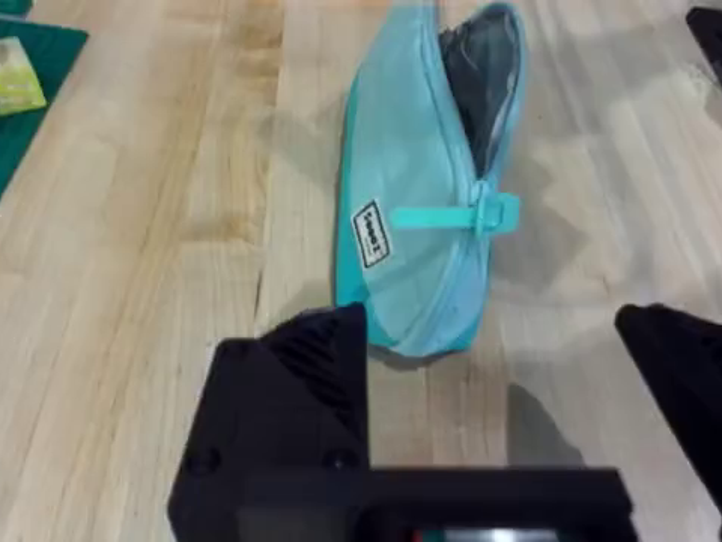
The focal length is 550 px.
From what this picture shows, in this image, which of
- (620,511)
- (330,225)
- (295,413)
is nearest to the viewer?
(620,511)

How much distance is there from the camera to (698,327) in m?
0.173

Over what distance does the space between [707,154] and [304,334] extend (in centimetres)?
39.7

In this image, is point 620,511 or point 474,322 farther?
point 474,322

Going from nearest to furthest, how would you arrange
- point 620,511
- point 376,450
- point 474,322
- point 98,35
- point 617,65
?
point 620,511, point 376,450, point 474,322, point 98,35, point 617,65

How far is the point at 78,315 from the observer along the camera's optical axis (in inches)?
10.98

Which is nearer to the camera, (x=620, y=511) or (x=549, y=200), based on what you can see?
(x=620, y=511)

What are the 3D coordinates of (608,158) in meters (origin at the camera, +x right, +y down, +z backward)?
(0.182, -0.082, -0.400)

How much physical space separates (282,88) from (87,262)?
0.182 metres

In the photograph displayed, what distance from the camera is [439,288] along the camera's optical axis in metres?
0.238

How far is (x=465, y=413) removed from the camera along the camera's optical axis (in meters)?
0.278

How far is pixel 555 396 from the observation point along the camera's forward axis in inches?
11.42

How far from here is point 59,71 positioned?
0.369 metres

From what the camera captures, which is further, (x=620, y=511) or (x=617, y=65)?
(x=617, y=65)

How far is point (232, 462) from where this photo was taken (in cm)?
12.1

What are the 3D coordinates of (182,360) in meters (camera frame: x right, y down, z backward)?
(-0.088, 0.044, -0.273)

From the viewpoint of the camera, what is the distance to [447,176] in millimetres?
236

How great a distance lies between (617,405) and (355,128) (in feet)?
0.702

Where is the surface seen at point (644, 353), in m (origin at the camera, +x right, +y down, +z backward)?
(0.093, 0.027, -0.177)

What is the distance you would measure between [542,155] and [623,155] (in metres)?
0.066

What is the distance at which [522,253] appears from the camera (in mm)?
341

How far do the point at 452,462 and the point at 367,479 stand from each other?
0.179 metres

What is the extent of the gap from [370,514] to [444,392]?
195 mm
